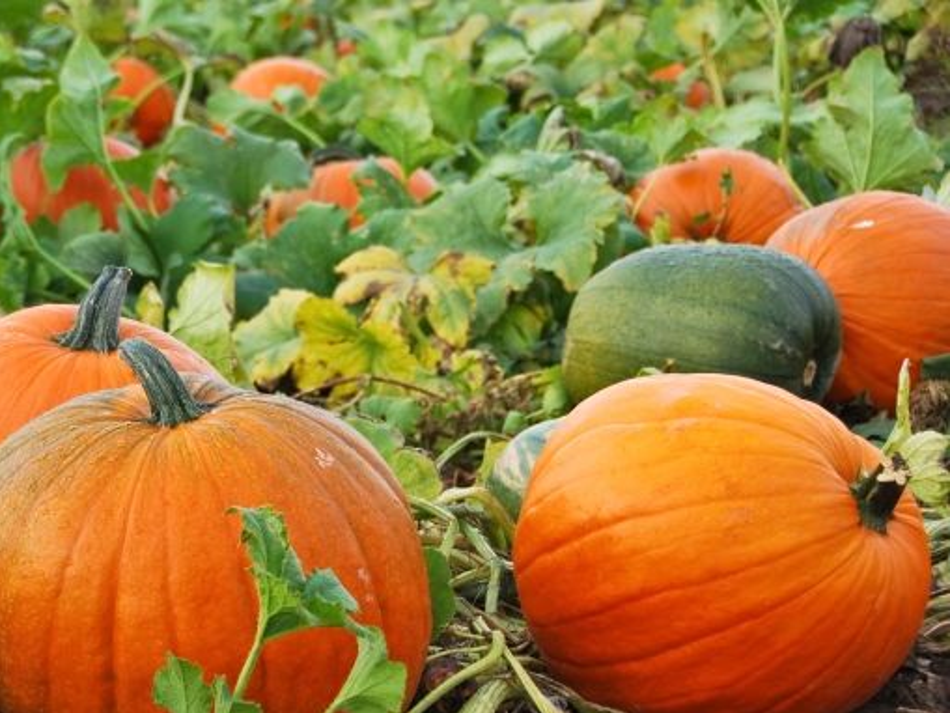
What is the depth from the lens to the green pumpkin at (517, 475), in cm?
337.9
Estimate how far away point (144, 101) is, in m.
7.496
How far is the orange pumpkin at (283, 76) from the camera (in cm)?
752.7
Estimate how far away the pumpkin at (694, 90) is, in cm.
698.4
